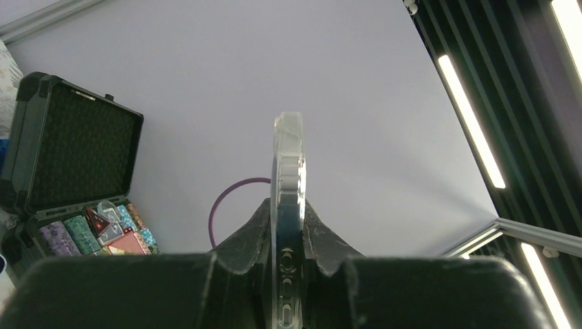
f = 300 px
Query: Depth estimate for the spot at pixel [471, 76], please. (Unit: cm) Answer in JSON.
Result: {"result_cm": 223}
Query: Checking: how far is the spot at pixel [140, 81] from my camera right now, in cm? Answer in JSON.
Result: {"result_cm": 75}
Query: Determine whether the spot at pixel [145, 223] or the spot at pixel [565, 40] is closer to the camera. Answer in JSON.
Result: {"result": "spot at pixel [145, 223]"}
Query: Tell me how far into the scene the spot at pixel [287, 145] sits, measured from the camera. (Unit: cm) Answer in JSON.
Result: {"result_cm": 11}
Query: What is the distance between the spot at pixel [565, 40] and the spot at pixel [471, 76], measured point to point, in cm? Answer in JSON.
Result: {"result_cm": 67}
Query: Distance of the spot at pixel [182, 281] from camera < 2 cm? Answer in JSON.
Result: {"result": false}
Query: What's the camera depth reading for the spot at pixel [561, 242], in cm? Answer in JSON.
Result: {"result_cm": 68}
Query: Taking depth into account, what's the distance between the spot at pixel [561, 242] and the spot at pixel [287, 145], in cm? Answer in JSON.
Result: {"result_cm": 87}
